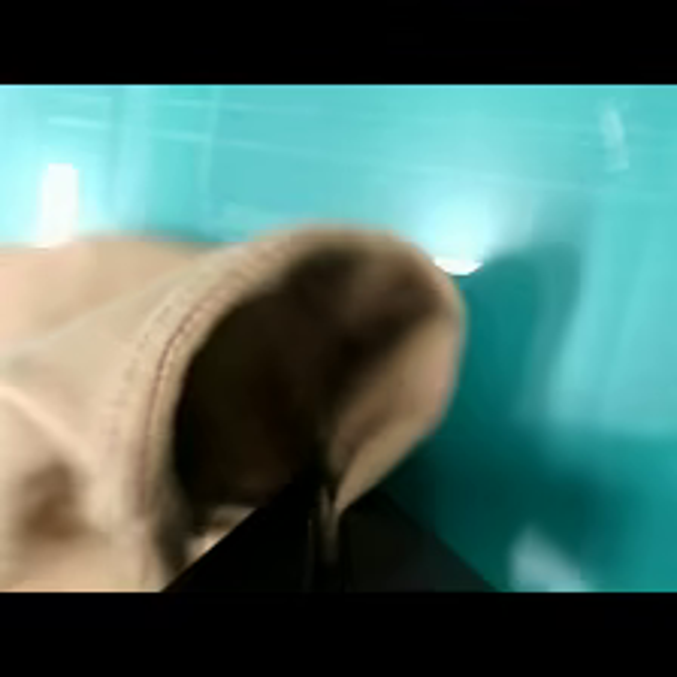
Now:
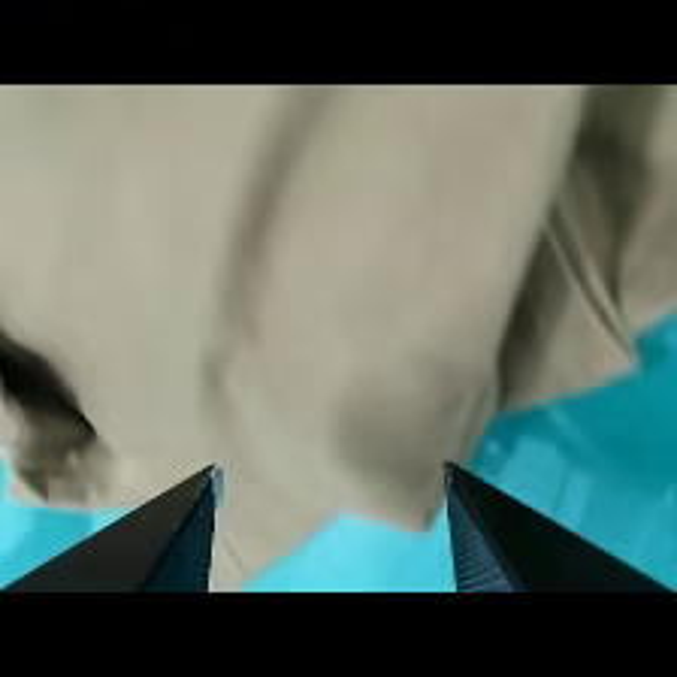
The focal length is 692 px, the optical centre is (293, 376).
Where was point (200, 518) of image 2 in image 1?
on the gripper
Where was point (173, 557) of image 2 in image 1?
on the gripper
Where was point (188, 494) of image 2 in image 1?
on the gripper
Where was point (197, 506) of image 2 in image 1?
on the gripper
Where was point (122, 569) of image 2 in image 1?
on the gripper
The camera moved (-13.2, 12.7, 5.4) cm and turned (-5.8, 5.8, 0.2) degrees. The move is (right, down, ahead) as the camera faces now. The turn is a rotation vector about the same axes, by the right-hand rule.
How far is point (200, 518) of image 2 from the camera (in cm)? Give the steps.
Same point in image 1: it moves with the camera, so can't triangulate
Depth: about 14.9 cm
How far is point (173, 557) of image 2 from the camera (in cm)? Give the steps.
Same point in image 1: it moves with the camera, so can't triangulate
Depth: about 13.2 cm
